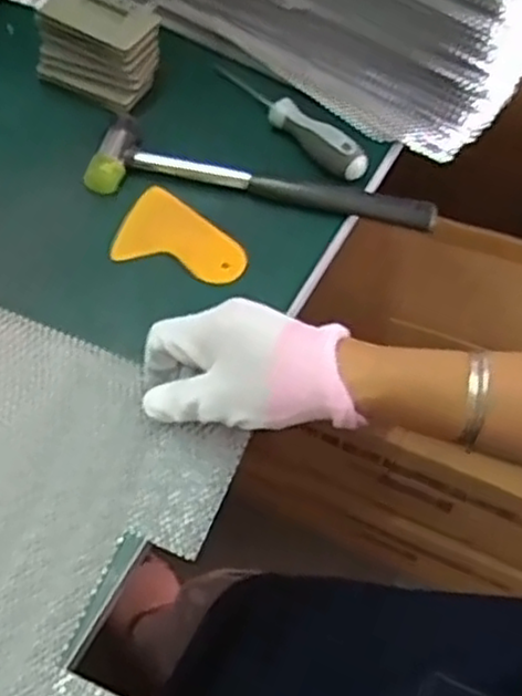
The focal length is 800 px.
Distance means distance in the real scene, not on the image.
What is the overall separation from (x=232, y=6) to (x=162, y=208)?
0.184 metres

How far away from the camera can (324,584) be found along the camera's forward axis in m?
0.662

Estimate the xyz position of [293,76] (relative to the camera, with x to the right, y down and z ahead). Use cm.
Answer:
(2.5, -21.1, 60.6)

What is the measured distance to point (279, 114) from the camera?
59.2 cm

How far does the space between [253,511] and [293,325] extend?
0.715m

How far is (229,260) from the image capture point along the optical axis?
0.536 m

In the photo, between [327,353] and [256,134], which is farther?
[256,134]

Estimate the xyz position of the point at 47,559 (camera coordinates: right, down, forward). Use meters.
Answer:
(-0.118, 0.115, 0.445)

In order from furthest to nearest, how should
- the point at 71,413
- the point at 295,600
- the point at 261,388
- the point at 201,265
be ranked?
the point at 295,600, the point at 201,265, the point at 71,413, the point at 261,388

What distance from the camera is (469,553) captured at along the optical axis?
1021 mm

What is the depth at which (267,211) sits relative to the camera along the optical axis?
0.570 m

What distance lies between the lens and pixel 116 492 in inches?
18.07

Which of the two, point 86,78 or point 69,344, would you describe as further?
point 86,78

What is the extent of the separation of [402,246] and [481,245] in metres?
0.064

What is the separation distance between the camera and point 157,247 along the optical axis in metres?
0.538

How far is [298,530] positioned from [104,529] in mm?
701

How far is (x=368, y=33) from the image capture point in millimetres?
555

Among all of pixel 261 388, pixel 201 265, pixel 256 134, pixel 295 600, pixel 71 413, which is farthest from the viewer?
pixel 295 600

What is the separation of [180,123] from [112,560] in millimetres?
326

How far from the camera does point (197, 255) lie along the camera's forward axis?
0.540 meters

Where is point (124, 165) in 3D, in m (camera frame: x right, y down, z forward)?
(-0.098, -0.131, 0.558)

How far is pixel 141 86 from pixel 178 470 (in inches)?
11.95
